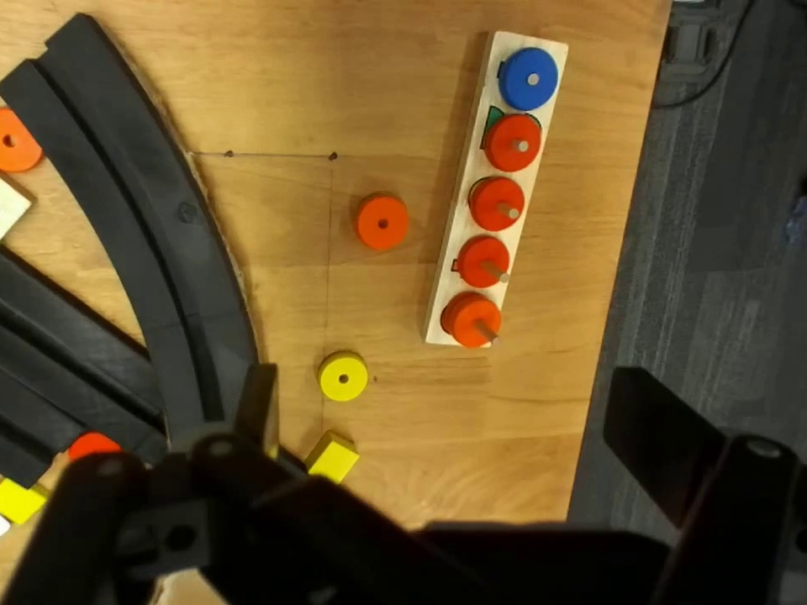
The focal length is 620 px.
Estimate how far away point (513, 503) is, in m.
0.54
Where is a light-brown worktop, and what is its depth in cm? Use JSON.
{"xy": [445, 438], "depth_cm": 50.2}
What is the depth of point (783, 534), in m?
0.09
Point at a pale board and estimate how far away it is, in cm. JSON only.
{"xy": [474, 170], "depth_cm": 41.9}
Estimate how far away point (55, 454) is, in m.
0.44
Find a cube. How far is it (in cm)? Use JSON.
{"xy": [334, 457], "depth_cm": 47.1}
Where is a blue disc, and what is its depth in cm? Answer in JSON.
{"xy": [520, 83], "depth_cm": 39.2}
